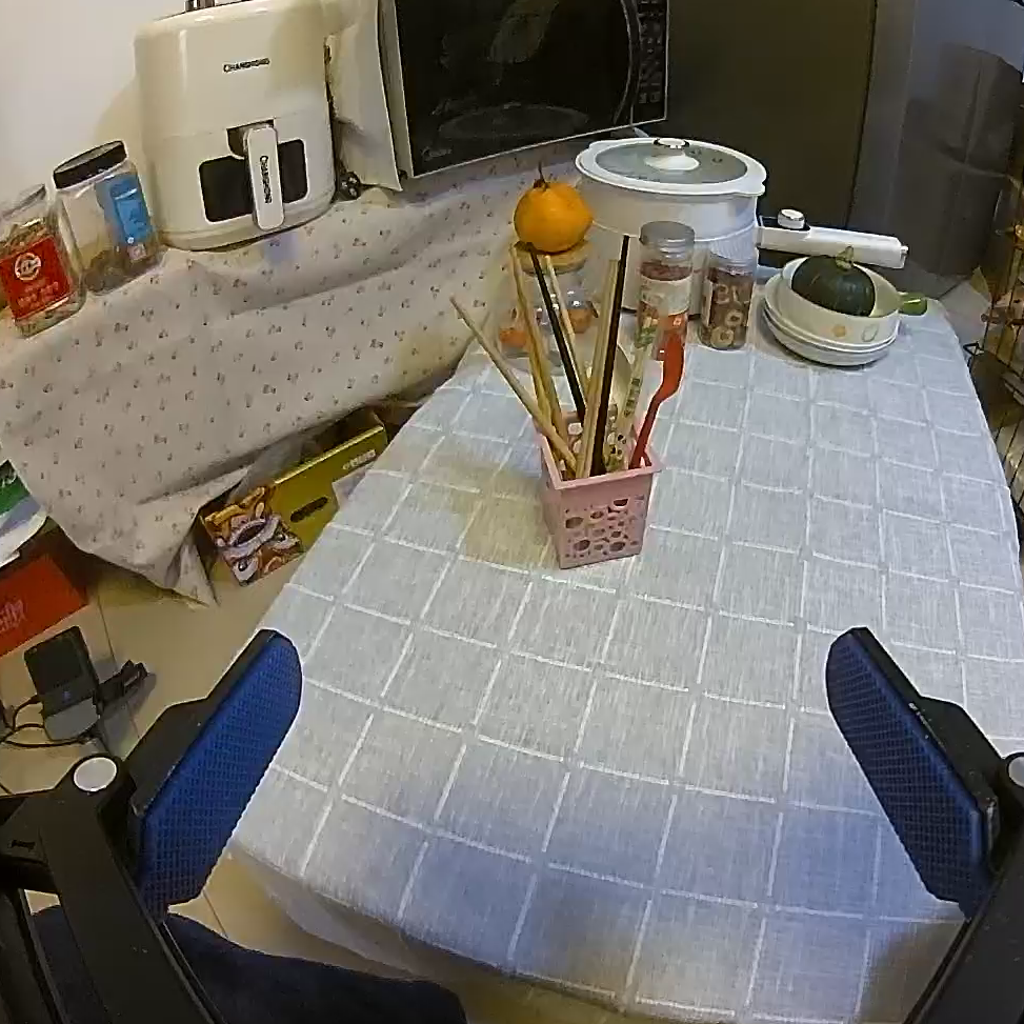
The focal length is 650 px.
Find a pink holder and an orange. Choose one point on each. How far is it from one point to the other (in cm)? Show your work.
Pink holder: at (602, 503), depth ≈ 46.4 cm
Orange: at (553, 216), depth ≈ 61.3 cm
Offset across the image ≈ 27.5 cm
Depth offset = 61.3 - 46.4 = 14.9 cm
Straight-line distance = √(offset across the image² + depth offset²) = √(27.5² + 14.9²) = 31.3 cm
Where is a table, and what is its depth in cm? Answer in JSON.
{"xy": [779, 719], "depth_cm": 40.2}
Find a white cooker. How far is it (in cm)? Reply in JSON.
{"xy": [674, 187], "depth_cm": 65.6}
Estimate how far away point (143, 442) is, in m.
0.659
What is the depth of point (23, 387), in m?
0.525
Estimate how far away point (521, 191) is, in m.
0.862
